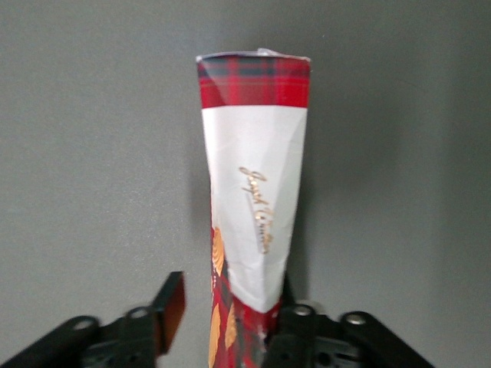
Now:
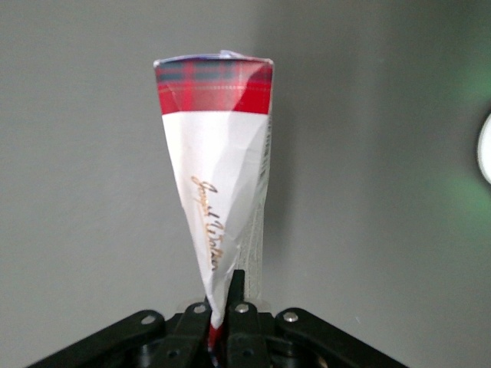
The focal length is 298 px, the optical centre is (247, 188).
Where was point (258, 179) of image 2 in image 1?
moved
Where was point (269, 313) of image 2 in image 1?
on the gripper
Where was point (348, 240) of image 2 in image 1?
[427, 325]
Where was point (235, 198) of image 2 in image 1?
moved
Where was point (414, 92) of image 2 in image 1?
out of view
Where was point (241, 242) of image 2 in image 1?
moved
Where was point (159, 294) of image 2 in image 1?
out of view
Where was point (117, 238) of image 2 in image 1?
[25, 334]
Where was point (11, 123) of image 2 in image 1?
out of view
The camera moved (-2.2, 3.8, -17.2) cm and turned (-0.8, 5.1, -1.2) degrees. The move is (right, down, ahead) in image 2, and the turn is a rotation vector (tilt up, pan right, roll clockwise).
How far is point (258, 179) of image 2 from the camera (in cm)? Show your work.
In image 1: it moved, so can't triangulate
Estimated depth ~ 11.8 cm
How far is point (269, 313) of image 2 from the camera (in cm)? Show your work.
In image 1: it moves with the camera, so can't triangulate
Estimated depth ~ 12.4 cm
